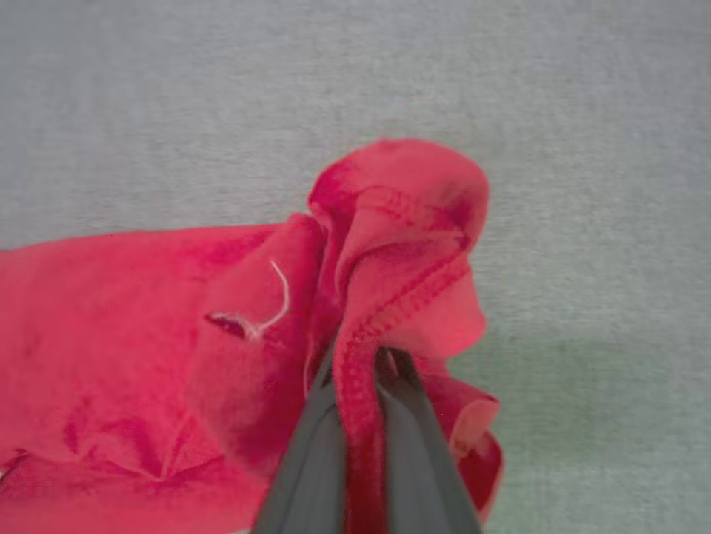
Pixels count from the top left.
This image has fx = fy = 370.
distance the point at (604, 291) to the point at (337, 134) (cm): 13.4
3D dist the point at (22, 443) to the point at (666, 368) (cm): 27.1
distance between the point at (561, 205) and the point at (269, 100) (cm): 14.5
measured depth of the point at (666, 368) (cm): 14.0
